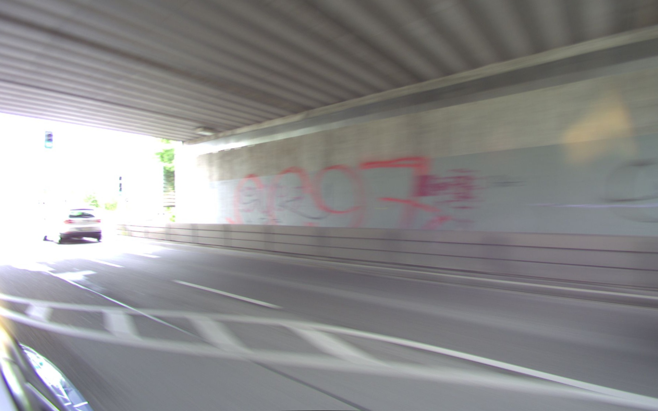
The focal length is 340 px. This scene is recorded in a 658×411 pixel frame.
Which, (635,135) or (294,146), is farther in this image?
(294,146)

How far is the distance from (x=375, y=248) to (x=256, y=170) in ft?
26.2

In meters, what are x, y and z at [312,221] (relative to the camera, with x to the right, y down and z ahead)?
(-0.42, 0.60, 12.33)

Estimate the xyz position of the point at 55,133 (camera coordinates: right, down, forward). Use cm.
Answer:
(-1555, -399, 1981)

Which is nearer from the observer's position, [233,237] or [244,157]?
[233,237]

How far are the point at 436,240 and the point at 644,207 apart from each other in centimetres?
407

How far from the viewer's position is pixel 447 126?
9.17 m

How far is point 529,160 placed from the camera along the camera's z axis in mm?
7982

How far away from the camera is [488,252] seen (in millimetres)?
6329

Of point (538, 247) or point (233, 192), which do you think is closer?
point (538, 247)

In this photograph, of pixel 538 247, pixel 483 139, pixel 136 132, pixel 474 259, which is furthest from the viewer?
pixel 136 132

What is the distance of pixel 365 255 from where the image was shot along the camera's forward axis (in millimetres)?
7978

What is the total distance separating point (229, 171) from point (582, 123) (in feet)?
42.0

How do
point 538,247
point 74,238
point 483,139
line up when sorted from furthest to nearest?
1. point 74,238
2. point 483,139
3. point 538,247

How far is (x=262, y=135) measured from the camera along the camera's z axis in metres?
14.1

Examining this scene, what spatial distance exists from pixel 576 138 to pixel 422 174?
3.54 metres

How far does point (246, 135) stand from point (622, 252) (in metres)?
13.1

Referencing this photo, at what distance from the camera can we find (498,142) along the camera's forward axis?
8.40 metres

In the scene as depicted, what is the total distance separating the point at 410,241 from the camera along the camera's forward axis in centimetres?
734

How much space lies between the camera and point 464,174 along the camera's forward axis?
8896 mm

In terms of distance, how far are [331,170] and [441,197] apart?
395cm

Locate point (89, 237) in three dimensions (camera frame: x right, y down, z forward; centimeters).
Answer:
(-1005, 136, 1467)

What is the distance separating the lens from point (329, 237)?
871 centimetres
